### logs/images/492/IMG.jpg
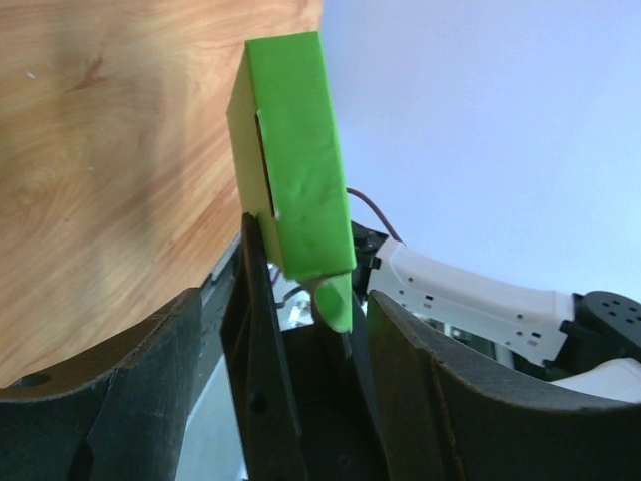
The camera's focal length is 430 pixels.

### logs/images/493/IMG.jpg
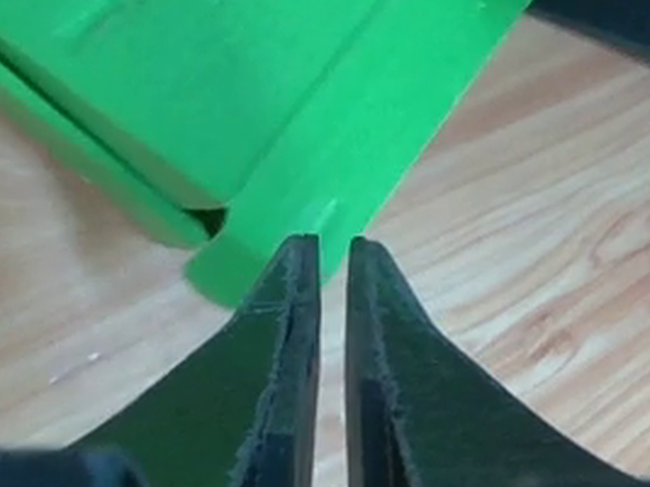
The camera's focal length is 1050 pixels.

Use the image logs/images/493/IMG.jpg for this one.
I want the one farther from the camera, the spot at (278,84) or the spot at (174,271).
the spot at (174,271)

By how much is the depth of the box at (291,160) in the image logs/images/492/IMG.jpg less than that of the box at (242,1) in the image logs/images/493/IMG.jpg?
5.4 centimeters

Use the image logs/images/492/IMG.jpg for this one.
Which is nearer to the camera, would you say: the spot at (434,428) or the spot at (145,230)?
the spot at (434,428)

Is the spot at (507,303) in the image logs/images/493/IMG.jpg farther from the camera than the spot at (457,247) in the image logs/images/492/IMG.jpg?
no

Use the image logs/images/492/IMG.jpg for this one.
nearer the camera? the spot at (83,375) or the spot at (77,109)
the spot at (83,375)

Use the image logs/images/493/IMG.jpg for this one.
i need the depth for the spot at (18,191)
23.5 centimeters

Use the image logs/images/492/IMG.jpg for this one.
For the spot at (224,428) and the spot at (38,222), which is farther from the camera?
the spot at (224,428)

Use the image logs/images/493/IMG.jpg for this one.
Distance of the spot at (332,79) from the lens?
20.5 centimeters

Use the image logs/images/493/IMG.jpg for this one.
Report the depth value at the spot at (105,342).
24.6 centimeters

